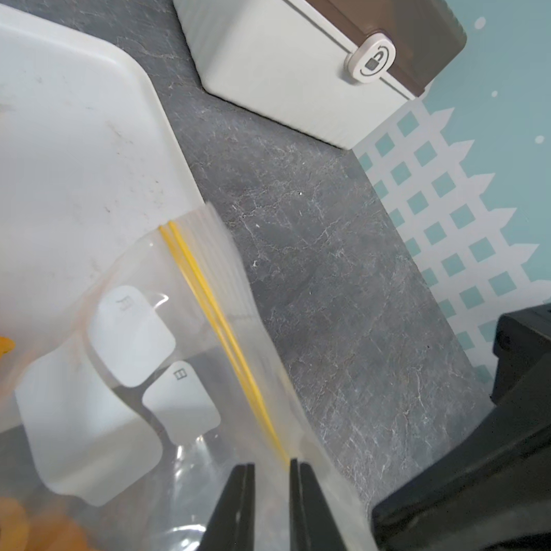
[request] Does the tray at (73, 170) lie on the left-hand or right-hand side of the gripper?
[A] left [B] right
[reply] A
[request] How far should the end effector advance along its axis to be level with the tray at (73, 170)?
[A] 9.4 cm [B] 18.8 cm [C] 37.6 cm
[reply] B
